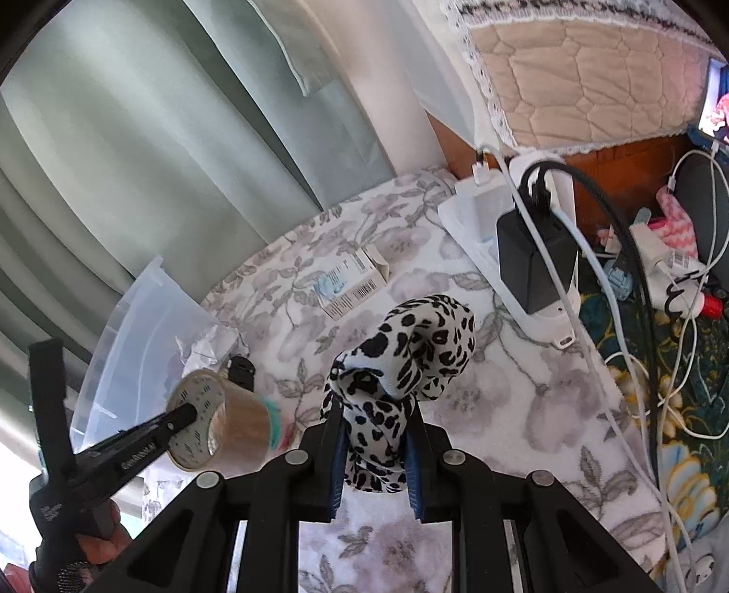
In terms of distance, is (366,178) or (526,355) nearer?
(526,355)

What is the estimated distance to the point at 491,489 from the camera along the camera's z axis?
2.23 inches

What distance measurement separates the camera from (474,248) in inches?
9.88

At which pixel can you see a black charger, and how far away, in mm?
[534, 259], 143 mm

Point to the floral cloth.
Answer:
[510, 417]

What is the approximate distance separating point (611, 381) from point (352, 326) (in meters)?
0.241

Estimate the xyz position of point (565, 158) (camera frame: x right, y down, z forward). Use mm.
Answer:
(194, -142, 217)

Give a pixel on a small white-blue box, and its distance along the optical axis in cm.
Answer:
(352, 283), 30.2 cm

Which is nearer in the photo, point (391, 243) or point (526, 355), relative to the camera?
point (526, 355)

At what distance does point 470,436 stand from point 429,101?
342mm

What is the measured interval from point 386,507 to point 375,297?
203 mm

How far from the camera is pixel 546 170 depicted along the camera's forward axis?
0.370 ft

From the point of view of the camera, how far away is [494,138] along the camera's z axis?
216 mm

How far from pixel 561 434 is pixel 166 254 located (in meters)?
0.585

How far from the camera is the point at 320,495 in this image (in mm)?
63

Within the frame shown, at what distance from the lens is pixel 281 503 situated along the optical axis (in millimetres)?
54

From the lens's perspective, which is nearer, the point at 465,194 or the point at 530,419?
the point at 530,419

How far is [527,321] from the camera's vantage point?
0.190 meters

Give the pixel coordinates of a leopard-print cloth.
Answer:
[409,350]

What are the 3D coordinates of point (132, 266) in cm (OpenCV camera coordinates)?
(-44.1, -6.8, 43.2)

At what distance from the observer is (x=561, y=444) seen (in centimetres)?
14.2
